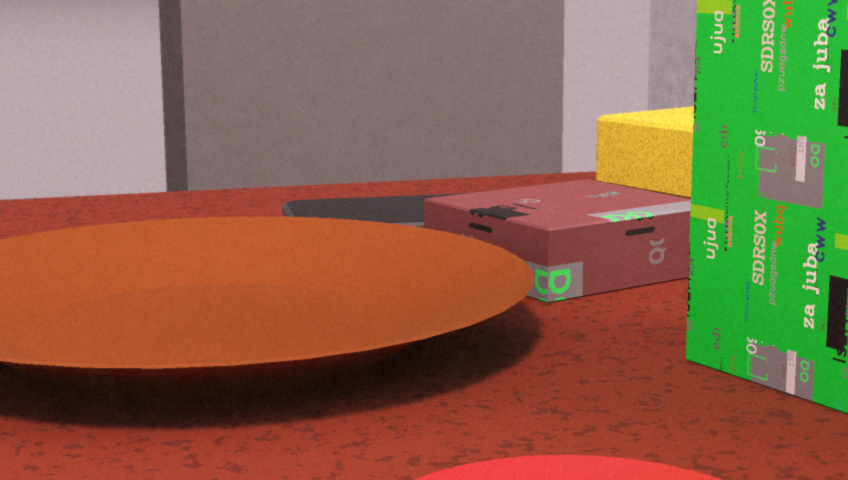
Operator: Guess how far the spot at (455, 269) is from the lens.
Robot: 0.484 meters
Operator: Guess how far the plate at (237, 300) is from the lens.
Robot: 0.487 meters
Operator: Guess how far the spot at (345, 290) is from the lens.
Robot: 0.498 meters
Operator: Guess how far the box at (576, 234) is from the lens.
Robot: 0.498 meters
